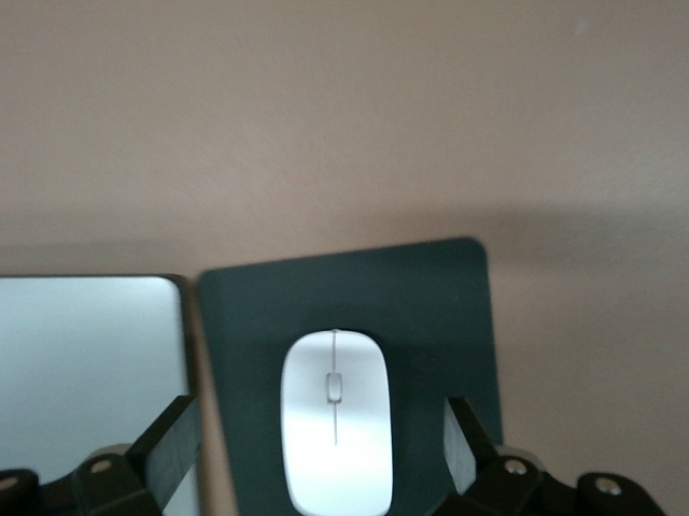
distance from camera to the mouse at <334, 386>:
8.5 in.
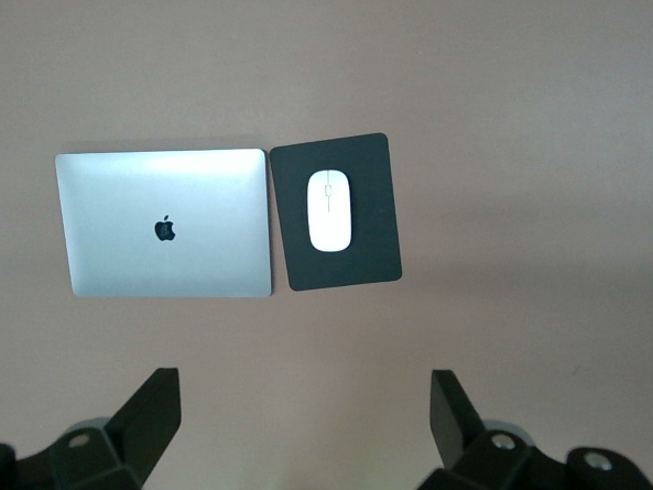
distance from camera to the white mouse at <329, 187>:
22.7 in.
